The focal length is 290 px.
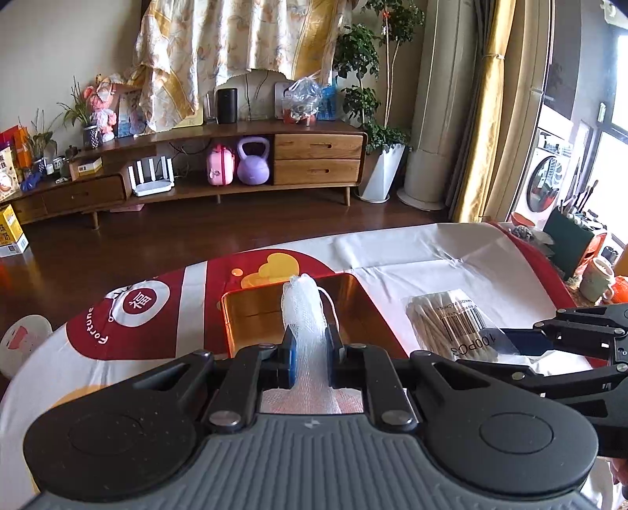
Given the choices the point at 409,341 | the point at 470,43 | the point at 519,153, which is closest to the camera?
the point at 409,341

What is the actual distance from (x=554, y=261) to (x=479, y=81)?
127.9 cm

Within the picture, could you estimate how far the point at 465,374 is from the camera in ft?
0.23

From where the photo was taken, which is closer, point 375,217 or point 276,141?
point 276,141

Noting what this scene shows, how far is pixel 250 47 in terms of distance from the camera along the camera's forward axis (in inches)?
47.47

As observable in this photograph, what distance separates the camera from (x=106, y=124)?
1.25m

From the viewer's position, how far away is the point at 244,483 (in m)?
0.04

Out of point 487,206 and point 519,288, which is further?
point 487,206

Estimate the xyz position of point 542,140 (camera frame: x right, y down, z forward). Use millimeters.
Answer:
(1484, -772, 1320)

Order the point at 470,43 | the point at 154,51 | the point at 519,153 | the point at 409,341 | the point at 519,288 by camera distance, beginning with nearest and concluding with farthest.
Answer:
the point at 409,341 → the point at 519,288 → the point at 154,51 → the point at 470,43 → the point at 519,153

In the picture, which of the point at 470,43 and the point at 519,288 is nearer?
the point at 519,288

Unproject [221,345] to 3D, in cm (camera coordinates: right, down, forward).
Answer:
(-11.4, 10.7, 35.2)

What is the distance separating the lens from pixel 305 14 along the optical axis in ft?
3.89

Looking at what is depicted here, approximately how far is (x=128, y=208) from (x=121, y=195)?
0.27 meters

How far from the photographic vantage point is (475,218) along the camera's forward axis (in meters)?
1.63

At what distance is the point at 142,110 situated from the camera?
1265 millimetres

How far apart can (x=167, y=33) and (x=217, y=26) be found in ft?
0.87

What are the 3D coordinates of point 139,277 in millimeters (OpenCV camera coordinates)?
(-758, 73, 1142)

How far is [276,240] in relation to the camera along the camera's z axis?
4.653ft

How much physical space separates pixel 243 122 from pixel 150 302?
1.42m

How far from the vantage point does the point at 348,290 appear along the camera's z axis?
39.9 cm

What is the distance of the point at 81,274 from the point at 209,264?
44.53 inches

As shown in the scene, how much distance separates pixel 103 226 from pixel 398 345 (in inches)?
69.94
